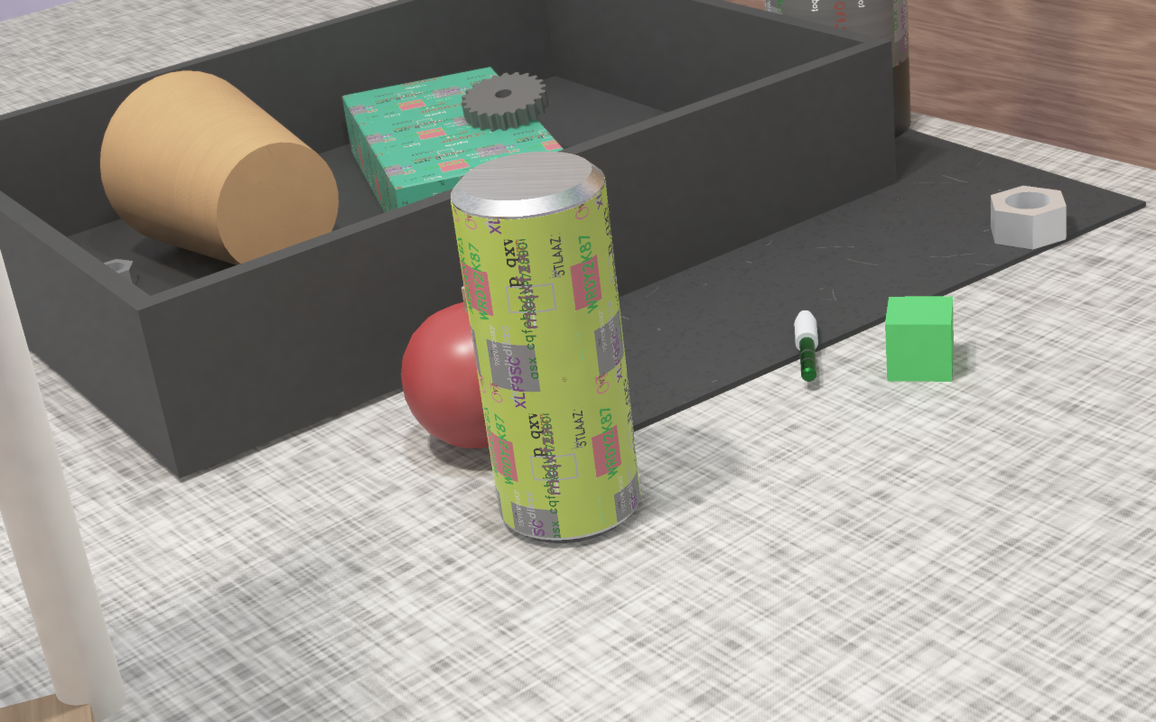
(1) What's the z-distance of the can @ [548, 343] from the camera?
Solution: 0.601 m
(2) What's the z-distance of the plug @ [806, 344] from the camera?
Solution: 0.737 m
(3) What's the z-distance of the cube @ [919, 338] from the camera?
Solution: 0.711 m
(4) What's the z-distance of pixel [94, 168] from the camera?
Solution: 0.958 m
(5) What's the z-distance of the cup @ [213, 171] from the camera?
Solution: 0.822 m
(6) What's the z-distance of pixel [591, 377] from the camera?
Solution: 0.612 m
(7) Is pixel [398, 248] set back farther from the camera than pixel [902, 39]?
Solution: Nope
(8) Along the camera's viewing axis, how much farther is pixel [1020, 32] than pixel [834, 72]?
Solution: 0.392 m
